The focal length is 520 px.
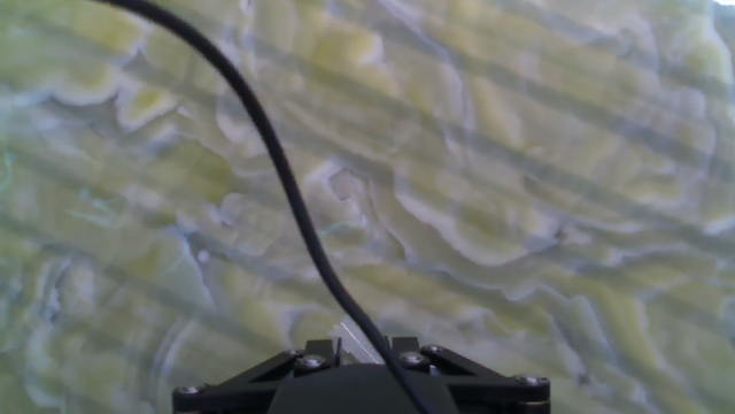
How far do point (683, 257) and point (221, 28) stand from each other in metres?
0.297

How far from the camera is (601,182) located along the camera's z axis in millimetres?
294

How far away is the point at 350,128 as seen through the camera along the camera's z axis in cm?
30.5

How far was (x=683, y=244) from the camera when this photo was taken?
0.290 metres

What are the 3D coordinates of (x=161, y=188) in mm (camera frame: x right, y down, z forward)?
(-126, -8, 312)

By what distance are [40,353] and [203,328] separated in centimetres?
10.3

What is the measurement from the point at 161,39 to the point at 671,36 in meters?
0.295

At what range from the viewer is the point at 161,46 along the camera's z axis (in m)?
0.314

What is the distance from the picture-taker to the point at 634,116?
293 millimetres

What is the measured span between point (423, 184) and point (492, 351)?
103 mm

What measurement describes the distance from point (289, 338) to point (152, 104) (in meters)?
0.163

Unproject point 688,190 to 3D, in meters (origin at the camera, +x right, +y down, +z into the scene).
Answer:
(0.176, -0.007, 0.290)

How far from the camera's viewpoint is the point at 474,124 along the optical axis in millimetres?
300

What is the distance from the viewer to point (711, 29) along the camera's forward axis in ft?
0.953

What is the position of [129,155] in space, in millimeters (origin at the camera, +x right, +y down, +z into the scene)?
(-146, -28, 314)

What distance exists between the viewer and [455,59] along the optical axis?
0.301 meters

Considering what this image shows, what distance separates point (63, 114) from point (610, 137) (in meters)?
0.323

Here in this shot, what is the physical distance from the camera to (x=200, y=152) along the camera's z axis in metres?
0.311
